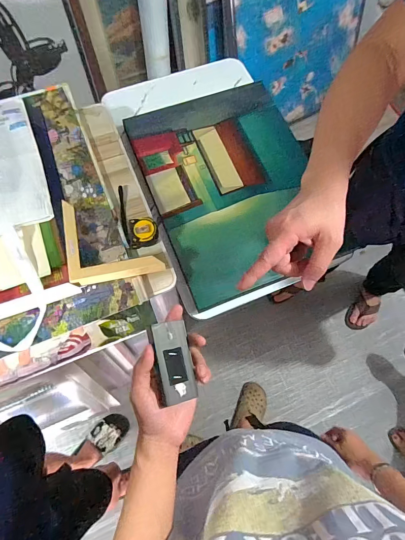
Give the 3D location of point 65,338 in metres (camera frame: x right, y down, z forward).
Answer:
(-0.291, 0.145, 0.682)

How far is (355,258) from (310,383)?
0.656 metres

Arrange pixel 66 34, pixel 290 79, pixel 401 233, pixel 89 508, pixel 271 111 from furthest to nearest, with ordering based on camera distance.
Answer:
1. pixel 290 79
2. pixel 66 34
3. pixel 271 111
4. pixel 401 233
5. pixel 89 508

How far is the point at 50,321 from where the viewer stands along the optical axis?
0.689 meters

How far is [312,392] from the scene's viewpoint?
1.415 meters

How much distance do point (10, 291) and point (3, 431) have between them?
12.61 inches

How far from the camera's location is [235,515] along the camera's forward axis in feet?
1.114

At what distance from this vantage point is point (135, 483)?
1.222ft

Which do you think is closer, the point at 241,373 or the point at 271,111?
the point at 271,111

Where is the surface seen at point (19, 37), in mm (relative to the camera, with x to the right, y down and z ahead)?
(-706, -898, 1241)

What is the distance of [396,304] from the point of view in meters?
1.531

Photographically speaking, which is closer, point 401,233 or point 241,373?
point 401,233

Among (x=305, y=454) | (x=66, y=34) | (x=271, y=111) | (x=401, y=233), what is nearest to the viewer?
(x=305, y=454)

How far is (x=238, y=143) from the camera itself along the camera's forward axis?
37.10 inches

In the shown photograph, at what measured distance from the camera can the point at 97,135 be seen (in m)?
0.876

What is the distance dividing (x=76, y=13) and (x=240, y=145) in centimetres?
96.6

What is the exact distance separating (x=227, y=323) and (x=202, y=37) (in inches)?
51.85

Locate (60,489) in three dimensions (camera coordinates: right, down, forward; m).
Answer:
(-0.316, 0.488, 0.715)

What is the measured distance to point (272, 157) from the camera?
923 millimetres

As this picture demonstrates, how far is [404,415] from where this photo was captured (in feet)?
4.499

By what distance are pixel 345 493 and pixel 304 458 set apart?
4.60 inches

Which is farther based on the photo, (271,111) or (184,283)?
(271,111)

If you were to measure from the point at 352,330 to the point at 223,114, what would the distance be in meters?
1.120
